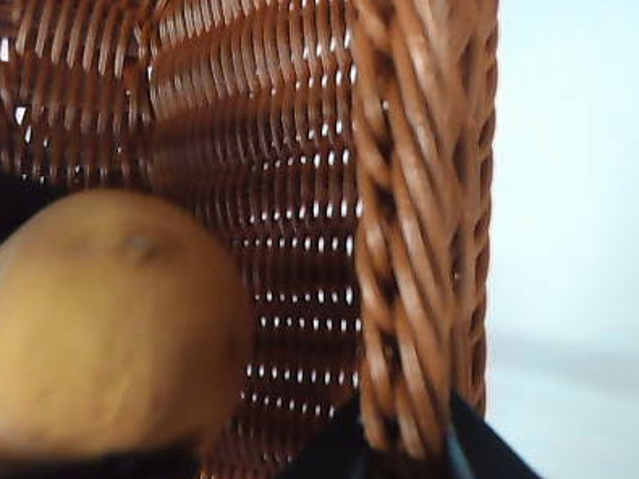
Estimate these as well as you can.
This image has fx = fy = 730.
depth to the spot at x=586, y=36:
313 millimeters
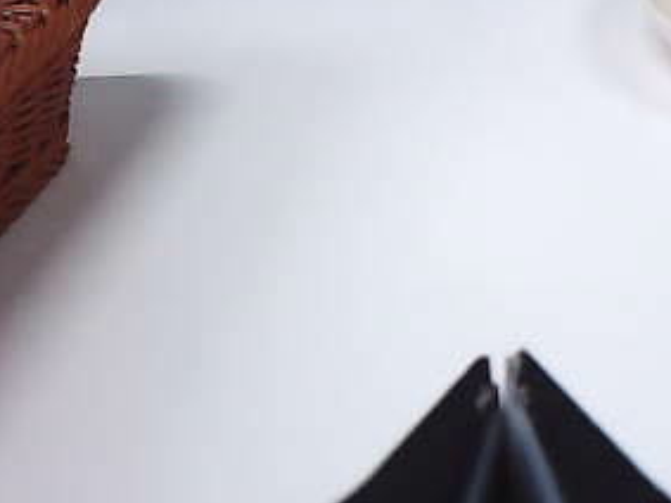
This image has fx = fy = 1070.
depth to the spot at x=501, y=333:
306 millimeters
